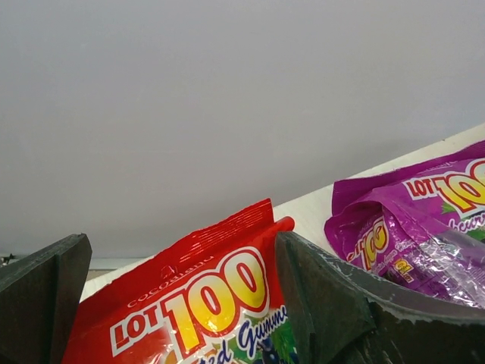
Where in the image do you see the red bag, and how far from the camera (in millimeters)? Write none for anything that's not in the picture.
(207, 303), 131 millimeters
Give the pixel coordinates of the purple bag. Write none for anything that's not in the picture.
(434, 227)
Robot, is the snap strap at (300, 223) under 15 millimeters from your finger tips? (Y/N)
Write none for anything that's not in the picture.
none
